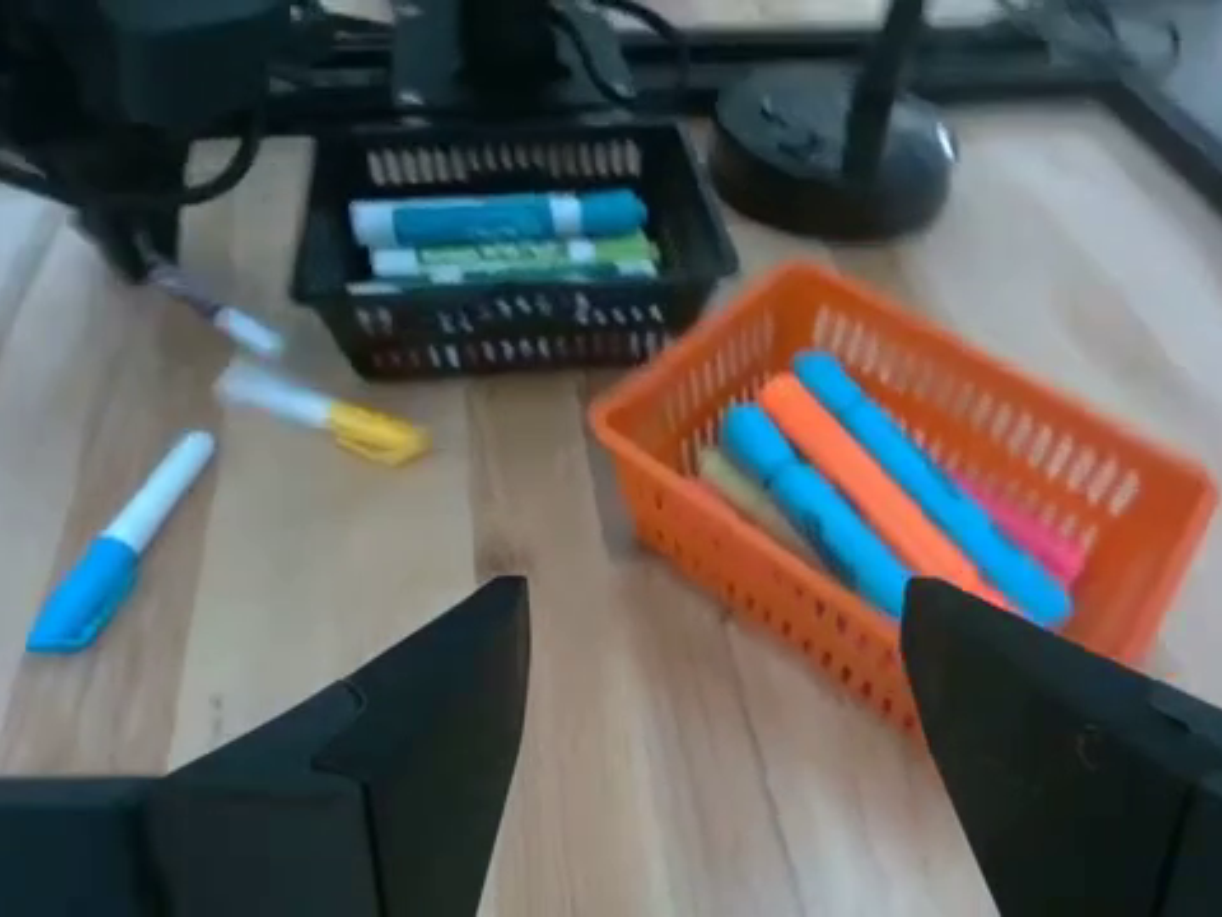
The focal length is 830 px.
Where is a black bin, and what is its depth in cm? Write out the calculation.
Position in the image: (487, 327)
Endpoints: (297, 255), (730, 242)
Span in the image = sqrt((730 - 297)^2 + (255 - 242)^2) = 433 px
Actual span ≈ 15.7 cm
Distance from the camera = focal length * actual span / span in the image = 830 * 15.7 / 433 = 30.1 cm
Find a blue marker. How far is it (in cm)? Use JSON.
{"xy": [1006, 564], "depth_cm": 23.8}
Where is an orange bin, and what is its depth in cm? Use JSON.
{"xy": [1103, 485], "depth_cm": 25.4}
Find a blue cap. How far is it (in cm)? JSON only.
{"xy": [90, 594], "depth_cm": 24.4}
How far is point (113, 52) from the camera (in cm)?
23.8
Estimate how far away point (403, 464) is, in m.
0.296
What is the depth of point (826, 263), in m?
0.386
